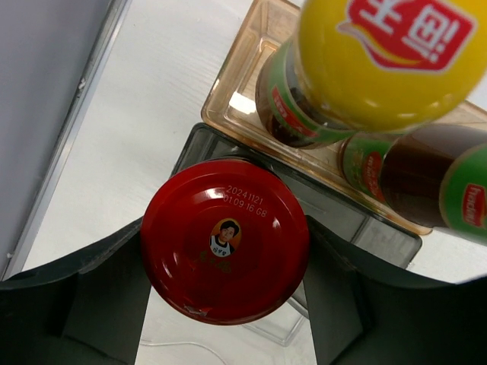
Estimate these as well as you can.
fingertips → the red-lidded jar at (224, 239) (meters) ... 0.039
